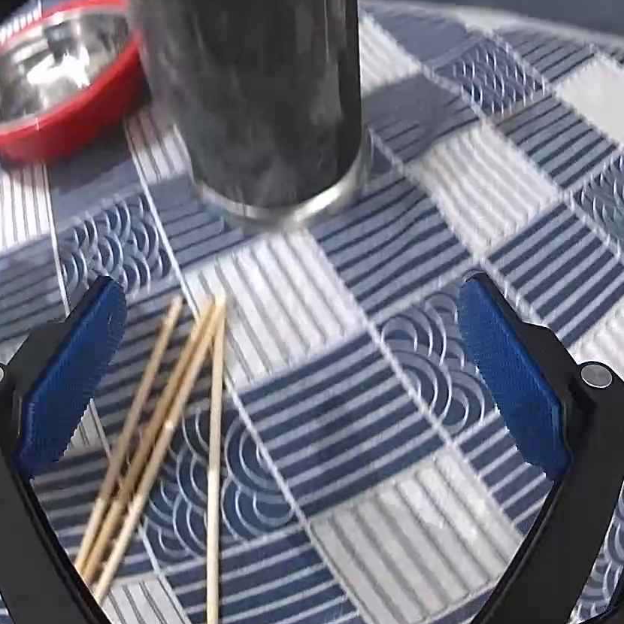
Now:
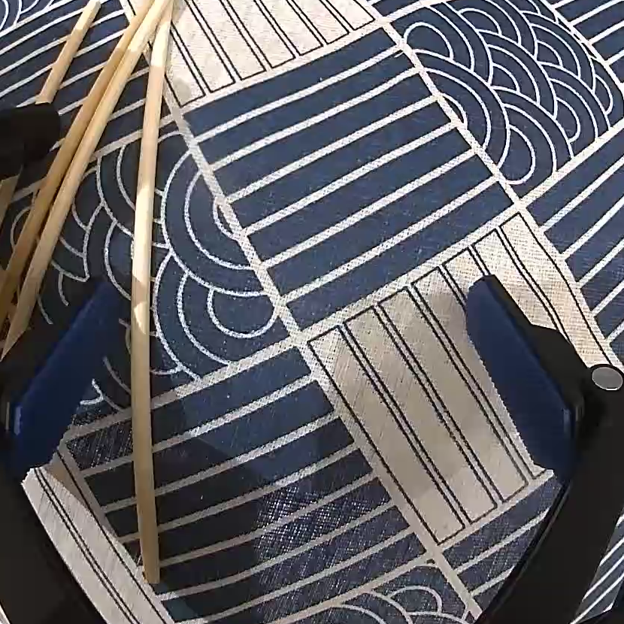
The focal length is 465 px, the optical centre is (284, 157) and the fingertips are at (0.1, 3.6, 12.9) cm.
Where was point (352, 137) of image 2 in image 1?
[343, 407]
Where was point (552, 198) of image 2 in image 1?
[476, 437]
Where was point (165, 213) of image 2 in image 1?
[227, 454]
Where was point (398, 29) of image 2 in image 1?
[378, 329]
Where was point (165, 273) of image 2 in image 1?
[228, 488]
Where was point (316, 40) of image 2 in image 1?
[322, 339]
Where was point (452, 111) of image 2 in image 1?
[411, 385]
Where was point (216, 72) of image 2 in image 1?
[256, 362]
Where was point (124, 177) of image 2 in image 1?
[201, 431]
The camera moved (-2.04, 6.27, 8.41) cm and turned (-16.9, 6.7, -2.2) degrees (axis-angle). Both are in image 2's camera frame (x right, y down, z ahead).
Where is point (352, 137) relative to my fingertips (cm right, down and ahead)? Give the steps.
Same point in image 1: (343, 407)
Lens distortion: too large to triangulate
Estimated depth ~ 13.6 cm
Right of the camera = (x - centre x) * depth / focal length = (352 - 284) * 13.6 / 465 = 2.0 cm
Down from the camera = (y - centre y) * depth / focal length = (137 - 157) * 13.6 / 465 = -0.6 cm
From the fingertips = (right, down, depth) - fingertips = (2.0, -0.6, 13.6) - (0.1, 3.6, 12.9) = (1.9, -4.2, 0.7) cm
If I closed now, would that point be between the fingertips? no
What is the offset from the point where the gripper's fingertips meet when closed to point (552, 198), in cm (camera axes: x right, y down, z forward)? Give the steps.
Same point in image 1: (476, 437)
Lens distortion: too large to triangulate
Estimated depth ~ 12.6 cm
Right of the camera ~ 8.3 cm
Down from the camera ~ 1.3 cm
From the fingertips = (right, down, depth) - fingertips = (8.3, 1.3, 12.6) - (0.1, 3.6, 12.9) = (8.2, -2.3, -0.3) cm
If I closed now, would that point be between the fingertips? no
